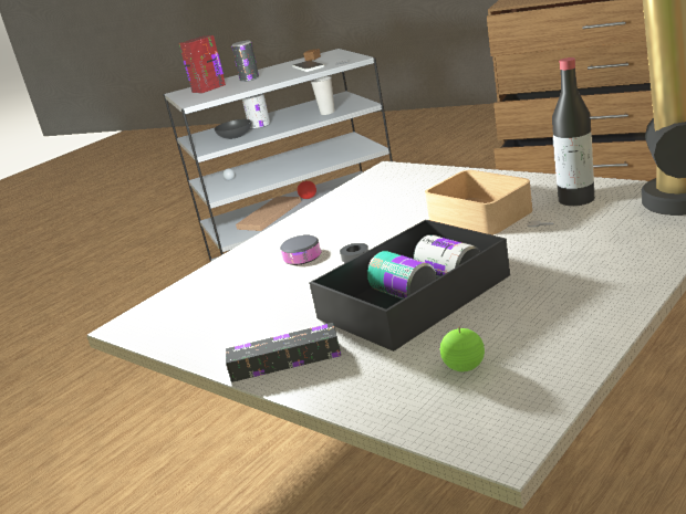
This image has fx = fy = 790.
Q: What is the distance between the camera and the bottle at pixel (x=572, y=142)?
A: 1.6 meters
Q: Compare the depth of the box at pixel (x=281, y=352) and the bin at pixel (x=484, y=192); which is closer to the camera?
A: the box
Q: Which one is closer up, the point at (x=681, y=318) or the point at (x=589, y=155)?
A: the point at (x=589, y=155)
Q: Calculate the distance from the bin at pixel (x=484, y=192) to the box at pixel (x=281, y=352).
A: 0.7 meters
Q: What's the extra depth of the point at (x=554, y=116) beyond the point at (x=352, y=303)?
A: 0.3 meters
